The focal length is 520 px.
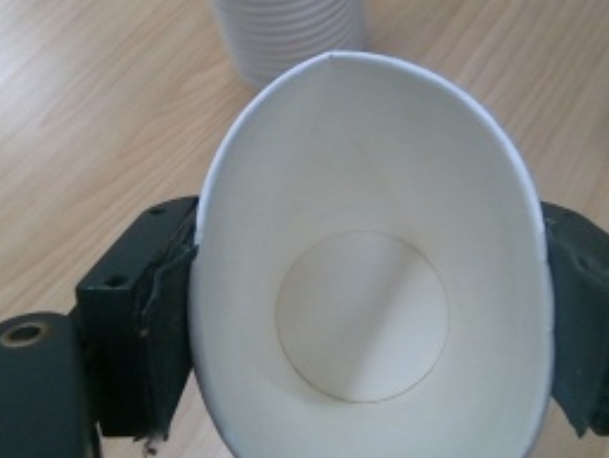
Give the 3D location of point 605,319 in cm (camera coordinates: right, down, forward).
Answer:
(4.5, 1.4, 7.5)

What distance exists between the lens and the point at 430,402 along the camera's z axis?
11.4 cm

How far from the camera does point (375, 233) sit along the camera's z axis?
143 millimetres

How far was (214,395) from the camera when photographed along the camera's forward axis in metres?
0.089

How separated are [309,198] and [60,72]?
0.235 meters

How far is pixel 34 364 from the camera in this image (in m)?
0.067

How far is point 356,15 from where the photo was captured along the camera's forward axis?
0.245 m

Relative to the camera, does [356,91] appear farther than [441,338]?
No

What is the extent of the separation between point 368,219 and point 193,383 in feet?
0.360

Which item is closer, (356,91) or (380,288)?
(356,91)

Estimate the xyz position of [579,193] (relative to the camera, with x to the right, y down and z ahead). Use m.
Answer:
(0.117, -0.015, 0.214)

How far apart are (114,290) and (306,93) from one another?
0.179ft

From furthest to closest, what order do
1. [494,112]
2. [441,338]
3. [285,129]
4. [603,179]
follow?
[494,112] → [603,179] → [441,338] → [285,129]

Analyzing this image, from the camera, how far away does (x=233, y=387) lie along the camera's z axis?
9.6 cm

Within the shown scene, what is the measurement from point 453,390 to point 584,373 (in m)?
0.034

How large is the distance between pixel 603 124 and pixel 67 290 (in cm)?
25.3

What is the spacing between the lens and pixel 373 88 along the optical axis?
0.105m

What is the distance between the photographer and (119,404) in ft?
0.258

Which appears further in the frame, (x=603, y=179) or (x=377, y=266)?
(x=603, y=179)

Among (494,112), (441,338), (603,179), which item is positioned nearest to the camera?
(441,338)

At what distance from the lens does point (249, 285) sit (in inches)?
4.74

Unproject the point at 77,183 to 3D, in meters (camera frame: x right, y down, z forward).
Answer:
(-0.113, -0.022, 0.261)

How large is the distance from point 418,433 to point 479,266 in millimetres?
39
